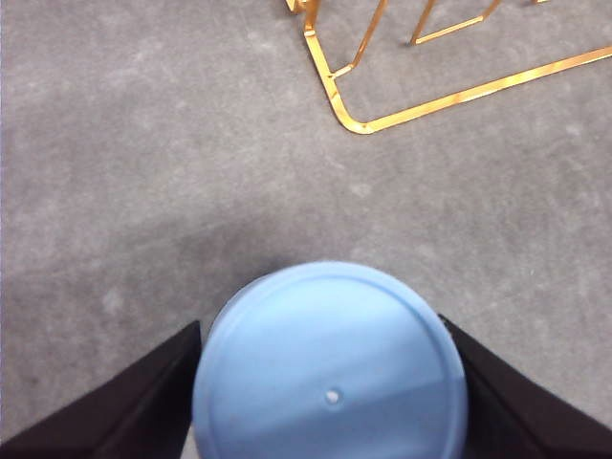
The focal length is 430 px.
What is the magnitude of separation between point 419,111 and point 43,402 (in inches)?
8.59

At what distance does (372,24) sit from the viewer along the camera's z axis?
21.5 centimetres

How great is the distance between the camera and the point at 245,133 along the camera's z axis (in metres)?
0.215

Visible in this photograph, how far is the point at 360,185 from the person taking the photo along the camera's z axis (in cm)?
21.7

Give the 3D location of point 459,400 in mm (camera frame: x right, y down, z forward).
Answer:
(30, 36, 92)

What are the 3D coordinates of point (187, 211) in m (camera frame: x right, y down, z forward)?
(-0.061, -0.008, 0.202)

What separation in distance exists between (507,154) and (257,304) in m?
0.189

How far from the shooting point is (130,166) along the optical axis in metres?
0.203

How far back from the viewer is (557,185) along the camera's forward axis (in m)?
0.233

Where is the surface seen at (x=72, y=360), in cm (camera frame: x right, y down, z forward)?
(-10.3, 5.5, 18.2)

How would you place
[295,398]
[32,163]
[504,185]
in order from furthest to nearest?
[504,185]
[32,163]
[295,398]

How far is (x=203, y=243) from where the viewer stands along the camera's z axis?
0.200 meters

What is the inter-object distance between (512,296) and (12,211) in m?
0.235

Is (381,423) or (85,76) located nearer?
(381,423)

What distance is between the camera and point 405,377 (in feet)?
0.302

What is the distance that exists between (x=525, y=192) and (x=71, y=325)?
22.6cm

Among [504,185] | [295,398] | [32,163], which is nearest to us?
[295,398]

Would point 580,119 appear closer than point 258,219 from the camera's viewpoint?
No

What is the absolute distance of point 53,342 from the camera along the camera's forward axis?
18.2cm

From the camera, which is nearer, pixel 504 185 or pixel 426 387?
pixel 426 387

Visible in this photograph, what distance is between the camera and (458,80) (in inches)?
9.37

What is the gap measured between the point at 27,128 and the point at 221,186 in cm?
9.1
